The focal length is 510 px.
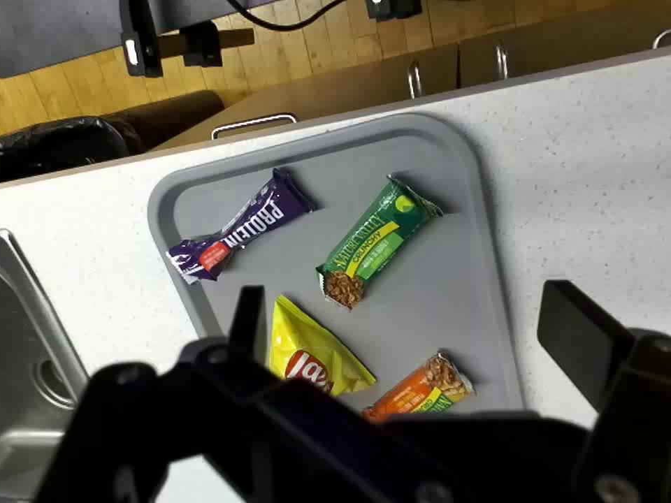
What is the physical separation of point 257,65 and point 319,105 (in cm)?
58.5

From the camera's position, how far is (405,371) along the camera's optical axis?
51.3 cm

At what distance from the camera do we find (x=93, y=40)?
0.442 metres

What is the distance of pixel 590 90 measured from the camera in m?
0.369

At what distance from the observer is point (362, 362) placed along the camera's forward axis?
0.519 m

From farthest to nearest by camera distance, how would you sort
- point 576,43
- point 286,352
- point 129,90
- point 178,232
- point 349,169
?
1. point 129,90
2. point 576,43
3. point 178,232
4. point 286,352
5. point 349,169

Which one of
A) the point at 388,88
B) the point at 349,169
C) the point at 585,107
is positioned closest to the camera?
the point at 585,107

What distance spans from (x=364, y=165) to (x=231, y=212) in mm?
134

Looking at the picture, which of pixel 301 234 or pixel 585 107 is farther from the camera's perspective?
pixel 301 234

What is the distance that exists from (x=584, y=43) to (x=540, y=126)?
38.8cm

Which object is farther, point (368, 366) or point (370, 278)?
point (368, 366)

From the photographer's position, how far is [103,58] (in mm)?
1372

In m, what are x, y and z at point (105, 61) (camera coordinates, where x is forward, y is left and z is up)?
(1.372, 0.635, 0.527)

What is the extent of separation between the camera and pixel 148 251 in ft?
1.696

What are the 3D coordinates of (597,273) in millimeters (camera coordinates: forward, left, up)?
(430, -213, -18)

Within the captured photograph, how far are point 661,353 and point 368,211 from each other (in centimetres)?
32.8

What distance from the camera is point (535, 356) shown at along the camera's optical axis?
1.570 feet

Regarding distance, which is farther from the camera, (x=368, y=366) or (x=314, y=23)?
(x=314, y=23)

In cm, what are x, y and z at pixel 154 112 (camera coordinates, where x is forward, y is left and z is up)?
(107.2, 38.8, 29.9)

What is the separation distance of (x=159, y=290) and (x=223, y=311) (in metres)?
0.075

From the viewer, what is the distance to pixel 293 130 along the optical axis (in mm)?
428

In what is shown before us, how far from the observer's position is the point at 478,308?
46.4 centimetres

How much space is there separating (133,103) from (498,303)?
1.299 m
